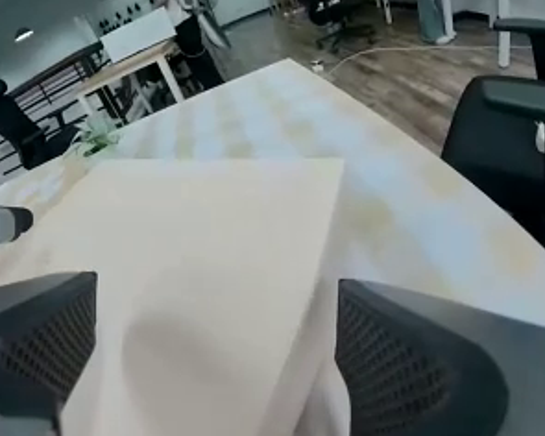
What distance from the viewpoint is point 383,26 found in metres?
2.572

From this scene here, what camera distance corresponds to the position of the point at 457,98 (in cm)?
143.2

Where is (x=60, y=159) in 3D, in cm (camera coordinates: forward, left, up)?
(46.7, 43.7, 10.1)

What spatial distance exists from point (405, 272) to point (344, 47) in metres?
2.978

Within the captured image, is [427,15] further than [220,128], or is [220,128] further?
[427,15]

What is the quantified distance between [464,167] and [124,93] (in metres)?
3.242

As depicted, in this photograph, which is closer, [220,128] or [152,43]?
[220,128]

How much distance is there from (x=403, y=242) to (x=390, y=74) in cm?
211.3

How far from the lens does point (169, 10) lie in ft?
5.512

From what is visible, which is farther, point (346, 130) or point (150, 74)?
point (150, 74)

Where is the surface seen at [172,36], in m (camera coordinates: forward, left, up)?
(1.714, 0.727, 1.361)

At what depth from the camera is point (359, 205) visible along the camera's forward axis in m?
0.204

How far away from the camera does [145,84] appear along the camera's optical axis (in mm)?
2888

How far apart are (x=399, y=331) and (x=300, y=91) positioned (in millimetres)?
356

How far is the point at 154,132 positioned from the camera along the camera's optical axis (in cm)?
42.0

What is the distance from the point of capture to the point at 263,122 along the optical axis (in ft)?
1.099

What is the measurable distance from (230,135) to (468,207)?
263 millimetres

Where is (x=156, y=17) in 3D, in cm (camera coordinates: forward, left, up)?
(157.7, 82.6, 145.5)

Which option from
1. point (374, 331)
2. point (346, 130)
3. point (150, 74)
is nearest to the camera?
point (374, 331)

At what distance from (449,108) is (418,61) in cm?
71.6

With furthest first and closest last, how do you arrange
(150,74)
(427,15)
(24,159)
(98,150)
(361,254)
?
(150,74) → (427,15) → (24,159) → (98,150) → (361,254)

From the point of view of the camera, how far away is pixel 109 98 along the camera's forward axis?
2.189 m

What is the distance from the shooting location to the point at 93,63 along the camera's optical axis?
6.408 ft
